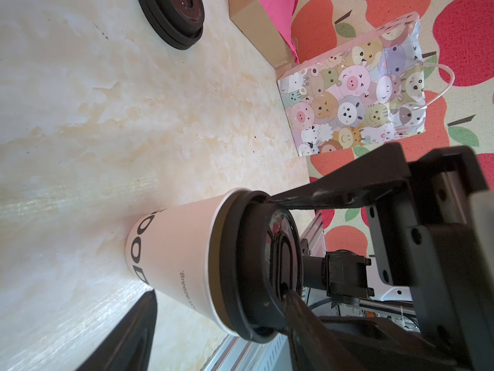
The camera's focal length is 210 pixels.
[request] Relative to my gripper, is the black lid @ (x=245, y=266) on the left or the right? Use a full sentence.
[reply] The black lid @ (x=245, y=266) is positioned to the gripper's right.
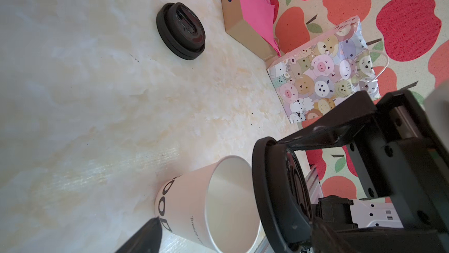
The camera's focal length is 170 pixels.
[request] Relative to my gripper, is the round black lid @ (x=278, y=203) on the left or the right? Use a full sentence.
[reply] The round black lid @ (x=278, y=203) is positioned to the gripper's right.
